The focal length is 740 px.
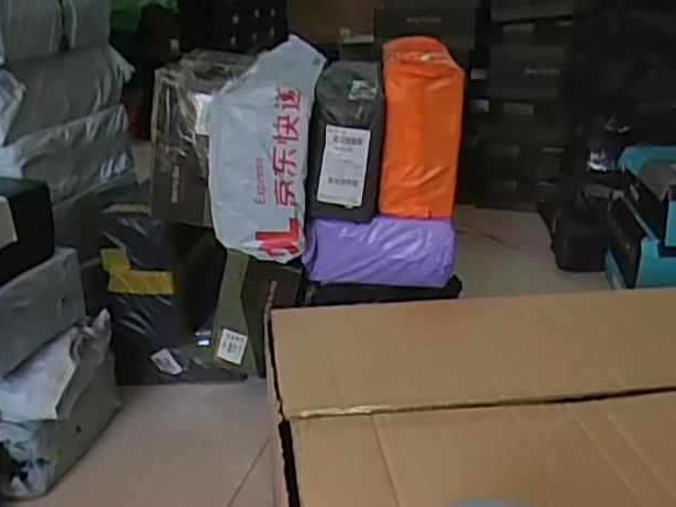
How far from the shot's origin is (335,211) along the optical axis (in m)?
1.26

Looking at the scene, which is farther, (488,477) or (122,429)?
(122,429)

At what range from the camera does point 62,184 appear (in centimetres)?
133.1

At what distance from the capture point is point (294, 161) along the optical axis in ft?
3.85

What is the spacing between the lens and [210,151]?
3.993 feet

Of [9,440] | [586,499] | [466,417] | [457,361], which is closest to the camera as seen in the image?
[586,499]

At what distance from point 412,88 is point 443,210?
0.728 ft

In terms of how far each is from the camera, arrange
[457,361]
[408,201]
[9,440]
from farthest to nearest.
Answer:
[408,201] → [9,440] → [457,361]

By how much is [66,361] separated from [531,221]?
1640 millimetres

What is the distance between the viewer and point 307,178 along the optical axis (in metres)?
1.20

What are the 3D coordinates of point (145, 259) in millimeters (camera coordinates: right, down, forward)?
(-341, 11, 1324)

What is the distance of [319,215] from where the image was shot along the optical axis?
126.1cm

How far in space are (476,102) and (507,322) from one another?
65.21 inches

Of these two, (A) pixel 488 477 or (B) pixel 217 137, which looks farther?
(B) pixel 217 137

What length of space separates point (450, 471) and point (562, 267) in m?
1.39

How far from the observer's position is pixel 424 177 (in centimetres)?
126.7

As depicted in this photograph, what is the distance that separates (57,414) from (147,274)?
298 millimetres

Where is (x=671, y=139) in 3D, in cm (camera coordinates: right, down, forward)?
(85.3, -29.1, 188.0)

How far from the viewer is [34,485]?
3.904 feet

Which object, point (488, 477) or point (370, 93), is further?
point (370, 93)

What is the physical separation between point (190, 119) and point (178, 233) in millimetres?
212

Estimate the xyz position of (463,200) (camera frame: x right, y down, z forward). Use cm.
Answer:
(40.8, -17.3, 240.1)

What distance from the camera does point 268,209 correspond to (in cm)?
121.7
